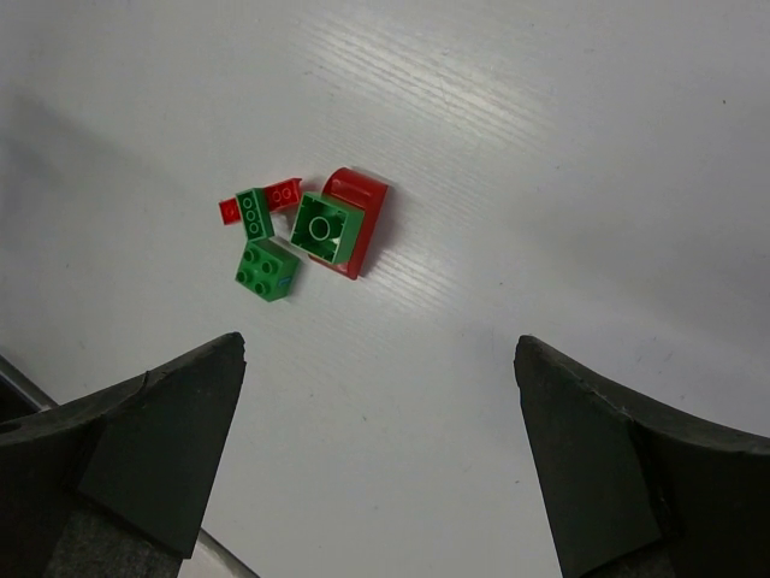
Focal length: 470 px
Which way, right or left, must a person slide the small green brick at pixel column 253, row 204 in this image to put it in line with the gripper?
right
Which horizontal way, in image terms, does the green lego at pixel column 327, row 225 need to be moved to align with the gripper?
right
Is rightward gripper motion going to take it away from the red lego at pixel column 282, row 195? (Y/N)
Y.
